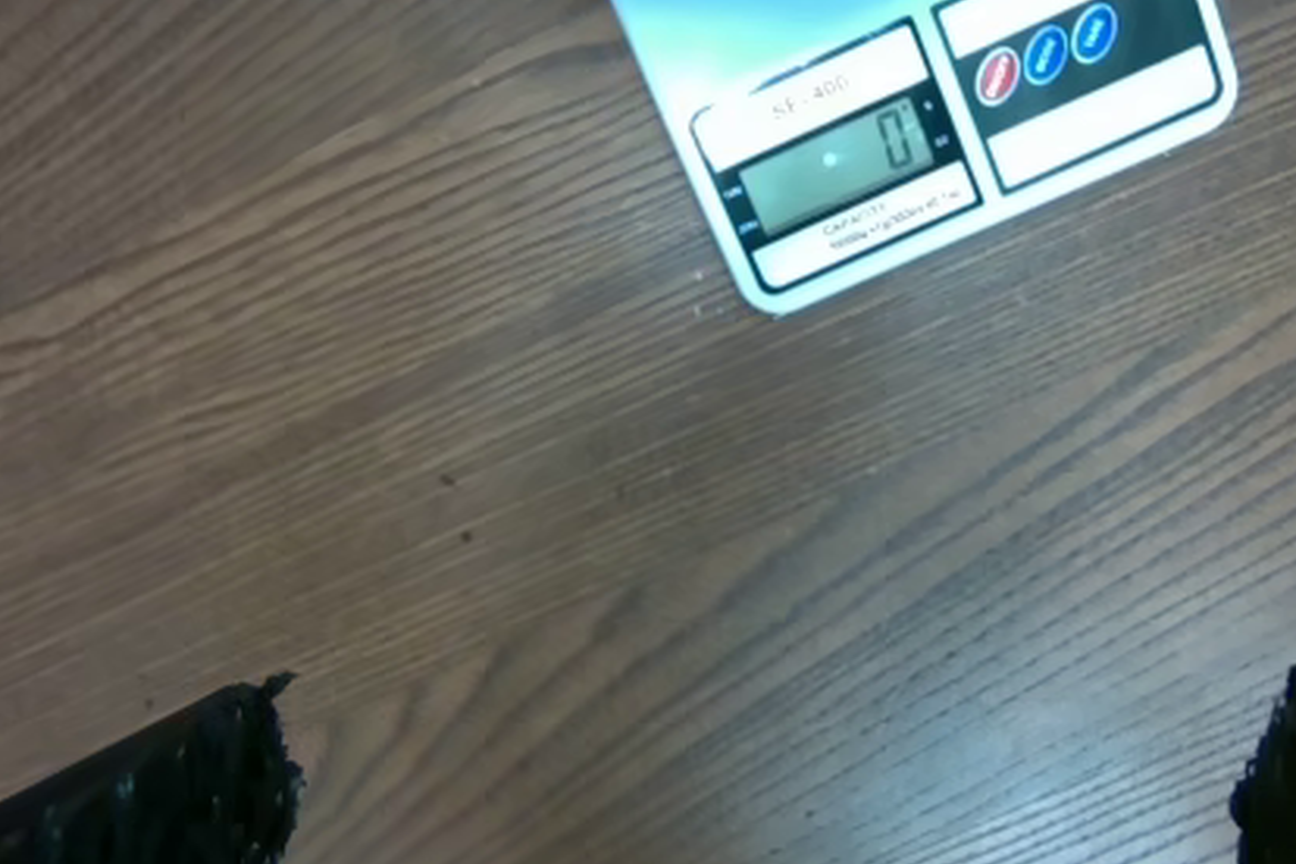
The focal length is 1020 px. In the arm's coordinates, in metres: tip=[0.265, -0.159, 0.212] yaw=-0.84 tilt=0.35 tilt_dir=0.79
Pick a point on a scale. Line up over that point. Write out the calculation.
Scale: pixel (921, 67)
Where the gripper would land: (802, 423)
Error right in the image ~ 0.031 m
Error up in the image ~ 0.102 m
Image right, in the arm's axes = (cos(yaw), sin(yaw)) = (cos(-0.84), sin(-0.84)) = (0.667, -0.745)
Image up, in the arm's axes = (-sin(yaw), cos(yaw)) = (0.745, 0.667)
Move = error right * image right + error up * image up = 0.031 * (0.667, -0.745) + 0.102 * (0.745, 0.667) = (0.097, 0.045) m
New position = tip + move = (0.265, -0.159) + (0.097, 0.045) = (0.362, -0.114) m
Length of the move = sqrt(0.097**2 + 0.045**2) = 0.107 m
Lined up to begin with (within 0.02 m)? 0.107 >= 0.02, so no
